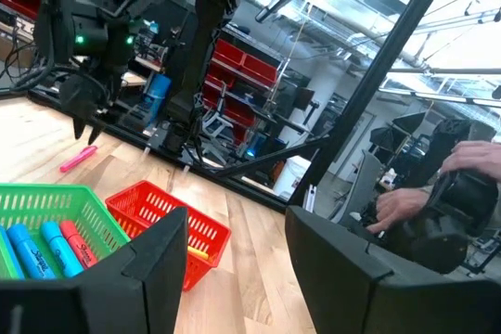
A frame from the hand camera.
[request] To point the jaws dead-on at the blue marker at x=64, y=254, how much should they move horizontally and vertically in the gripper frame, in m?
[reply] The gripper should go 0.158 m left and 0.127 m down.
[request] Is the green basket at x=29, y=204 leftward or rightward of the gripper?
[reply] For the green basket at x=29, y=204, it's left.
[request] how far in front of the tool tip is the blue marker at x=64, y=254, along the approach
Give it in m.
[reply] 0.155 m in the pointing direction.
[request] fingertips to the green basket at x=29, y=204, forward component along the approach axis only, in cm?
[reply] Looks like 18.7 cm.
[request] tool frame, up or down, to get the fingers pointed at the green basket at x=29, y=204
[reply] Move the gripper down.
